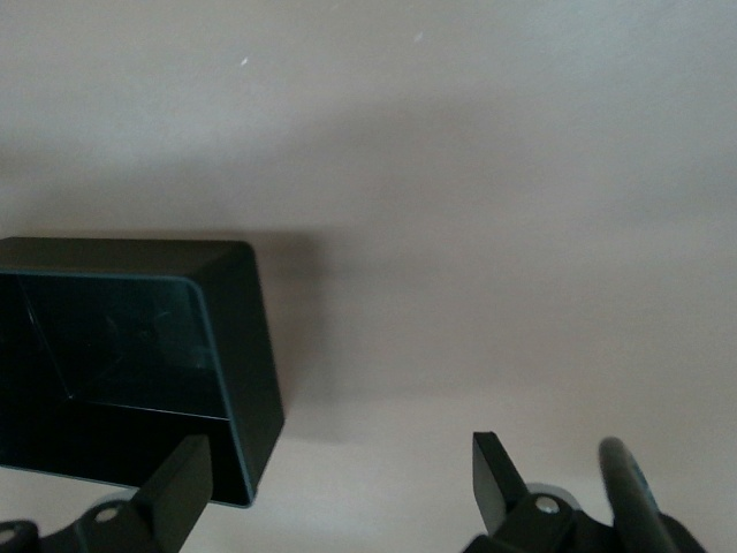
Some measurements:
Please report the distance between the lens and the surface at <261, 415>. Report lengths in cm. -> 40.8
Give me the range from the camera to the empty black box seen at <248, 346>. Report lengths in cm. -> 38.4
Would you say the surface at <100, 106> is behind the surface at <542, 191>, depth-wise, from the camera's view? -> Yes
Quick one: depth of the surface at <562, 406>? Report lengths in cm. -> 40.9
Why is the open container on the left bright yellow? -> It's black, not yellow.
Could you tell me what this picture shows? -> An open black box sits on a plain, pale surface and casts a soft shadow, with dark gripper parts poking in along the bottom edge.
